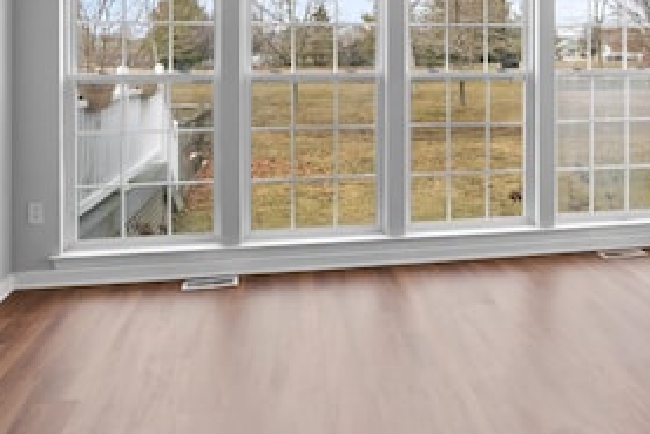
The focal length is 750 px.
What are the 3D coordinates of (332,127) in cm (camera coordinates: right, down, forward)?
(6, -57, 471)

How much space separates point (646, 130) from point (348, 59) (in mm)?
2119

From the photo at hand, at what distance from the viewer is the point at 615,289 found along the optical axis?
13.3ft

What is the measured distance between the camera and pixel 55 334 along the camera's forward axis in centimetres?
385

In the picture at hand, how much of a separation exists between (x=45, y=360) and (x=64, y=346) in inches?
6.2

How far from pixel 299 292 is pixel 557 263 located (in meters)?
1.62

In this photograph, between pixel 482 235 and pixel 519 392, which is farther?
pixel 482 235

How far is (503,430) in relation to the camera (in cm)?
261

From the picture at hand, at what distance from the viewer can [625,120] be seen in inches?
191

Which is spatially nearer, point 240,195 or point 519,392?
point 519,392

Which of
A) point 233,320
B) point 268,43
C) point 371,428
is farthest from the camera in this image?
point 268,43

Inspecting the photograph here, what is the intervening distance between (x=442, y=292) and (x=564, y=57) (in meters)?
1.82

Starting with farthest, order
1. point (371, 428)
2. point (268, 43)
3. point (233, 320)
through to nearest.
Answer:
point (268, 43) → point (233, 320) → point (371, 428)

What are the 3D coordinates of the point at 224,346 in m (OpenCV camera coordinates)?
(-0.43, 0.56, 3.57)

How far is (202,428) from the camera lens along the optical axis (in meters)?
2.81

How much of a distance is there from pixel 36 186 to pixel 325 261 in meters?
1.70

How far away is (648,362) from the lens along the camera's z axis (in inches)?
121

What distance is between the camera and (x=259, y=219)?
4780 millimetres

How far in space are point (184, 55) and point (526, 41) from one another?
2.17 metres

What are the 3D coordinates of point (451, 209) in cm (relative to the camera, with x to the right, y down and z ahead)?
(84, -5, 486)

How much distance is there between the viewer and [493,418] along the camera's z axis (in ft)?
8.86

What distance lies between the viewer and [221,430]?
9.11ft
